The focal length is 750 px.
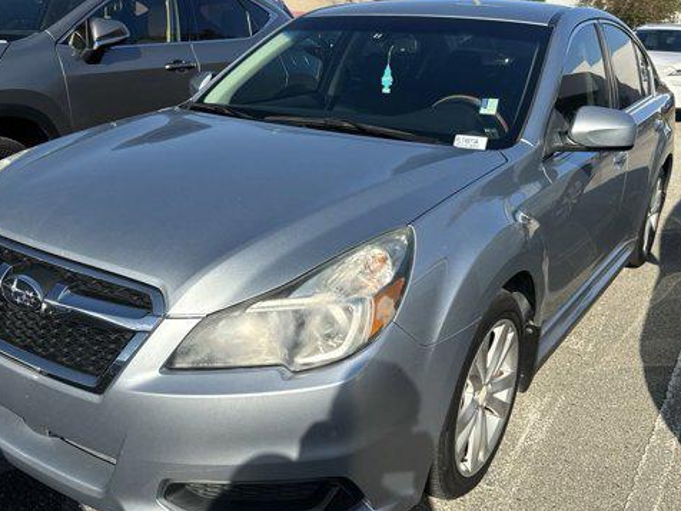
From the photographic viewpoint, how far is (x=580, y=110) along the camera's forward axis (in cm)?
302

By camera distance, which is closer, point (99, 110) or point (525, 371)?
point (525, 371)

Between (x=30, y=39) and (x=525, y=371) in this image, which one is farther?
(x=30, y=39)

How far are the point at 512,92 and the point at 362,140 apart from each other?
67 centimetres

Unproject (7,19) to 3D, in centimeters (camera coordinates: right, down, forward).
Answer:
(-231, -164, 509)

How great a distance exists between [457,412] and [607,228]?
186cm

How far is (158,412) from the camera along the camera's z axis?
1.85 metres

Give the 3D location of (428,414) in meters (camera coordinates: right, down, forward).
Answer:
(0.24, 0.44, 2.10)

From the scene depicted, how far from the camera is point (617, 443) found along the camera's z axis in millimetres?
3118

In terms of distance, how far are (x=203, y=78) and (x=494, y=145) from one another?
5.90 feet

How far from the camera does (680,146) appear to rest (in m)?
10.9

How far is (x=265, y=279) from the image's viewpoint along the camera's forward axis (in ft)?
6.39

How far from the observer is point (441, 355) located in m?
2.11

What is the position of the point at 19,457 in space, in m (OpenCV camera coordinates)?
(-0.91, 0.57, 2.10)

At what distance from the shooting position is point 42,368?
2.00 m

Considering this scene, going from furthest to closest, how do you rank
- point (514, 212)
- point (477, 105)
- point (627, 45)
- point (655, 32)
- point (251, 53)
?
point (655, 32)
point (627, 45)
point (251, 53)
point (477, 105)
point (514, 212)

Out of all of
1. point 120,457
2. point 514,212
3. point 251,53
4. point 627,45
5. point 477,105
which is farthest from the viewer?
point 627,45

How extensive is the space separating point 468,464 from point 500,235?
0.79 m

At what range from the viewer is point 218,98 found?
3.56m

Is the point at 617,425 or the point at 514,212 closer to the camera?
the point at 514,212

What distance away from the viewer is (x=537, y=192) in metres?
2.78

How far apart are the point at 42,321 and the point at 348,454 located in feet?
2.94

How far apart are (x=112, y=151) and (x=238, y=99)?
89cm
